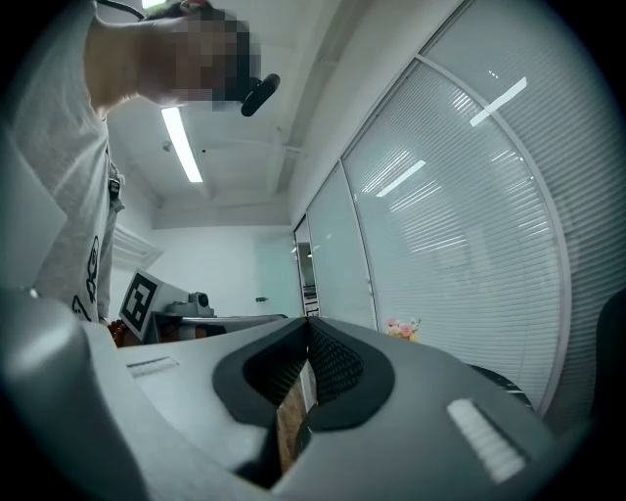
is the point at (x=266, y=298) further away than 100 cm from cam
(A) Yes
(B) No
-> (A) Yes
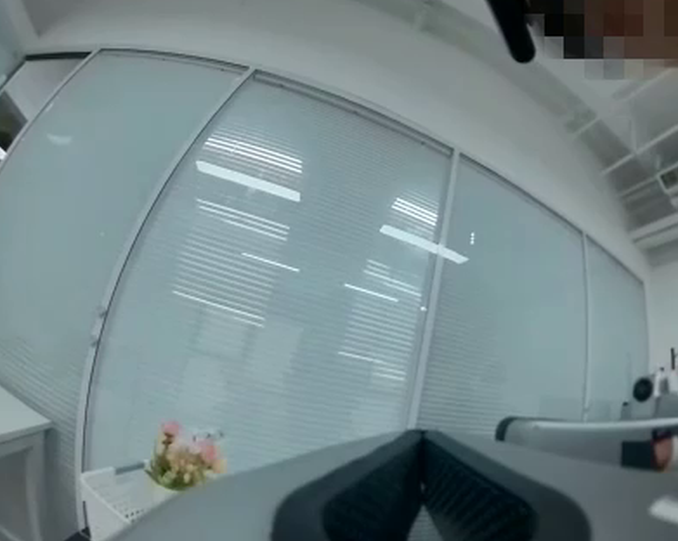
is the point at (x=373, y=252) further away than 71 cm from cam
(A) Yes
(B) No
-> (A) Yes
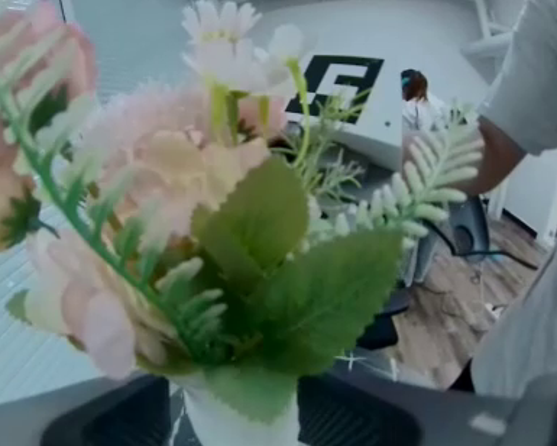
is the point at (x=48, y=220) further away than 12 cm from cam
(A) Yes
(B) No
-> (A) Yes
